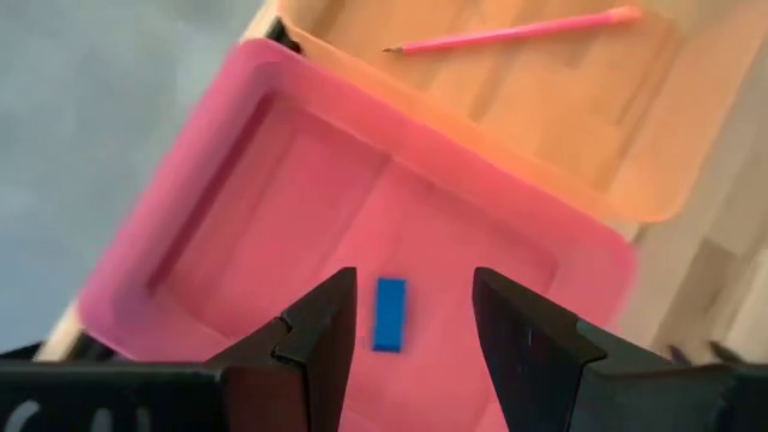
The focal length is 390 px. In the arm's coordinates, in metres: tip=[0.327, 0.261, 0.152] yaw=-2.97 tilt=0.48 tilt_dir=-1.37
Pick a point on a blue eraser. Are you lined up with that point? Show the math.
Blue eraser: at (389, 315)
Going straight down, the gripper lands at: (405, 276)
Gap right in the image: about -0.012 m
Gap up in the image: about -0.025 m
Image right, in the arm's axes = (cos(yaw), sin(yaw)) = (cos(-2.97), sin(-2.97)) = (-0.985, -0.171)
Image up, in the arm's axes = (-sin(yaw), cos(yaw)) = (0.171, -0.985)
Move = gap right * image right + gap up * image up = -0.012 * (-0.985, -0.171) + (-0.025) * (0.171, -0.985) = (0.008, 0.027) m
Target = tip + move = (0.327, 0.261) + (0.008, 0.027) = (0.335, 0.288) m
Distance to move = sqrt(0.008^2 + 0.027^2) = 0.028 m
Lined up (within 0.02 m)? 0.028 >= 0.02, so no
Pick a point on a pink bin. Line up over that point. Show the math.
Pink bin: at (300, 203)
Going straight down, the gripper lands at: (405, 276)
Gap right in the image: about -0.074 m
Gap up in the image: about 0.050 m
Image right, in the arm's axes = (cos(yaw), sin(yaw)) = (cos(-2.97), sin(-2.97)) = (-0.985, -0.171)
Image up, in the arm's axes = (-sin(yaw), cos(yaw)) = (0.171, -0.985)
Move = gap right * image right + gap up * image up = -0.074 * (-0.985, -0.171) + 0.050 * (0.171, -0.985) = (0.081, -0.037) m
Target = tip + move = (0.327, 0.261) + (0.081, -0.037) = (0.408, 0.224) m
Distance to move = sqrt(0.081^2 + (-0.037)^2) = 0.089 m
Lined up before the move (within 0.02 m)? 0.089 >= 0.02, so no
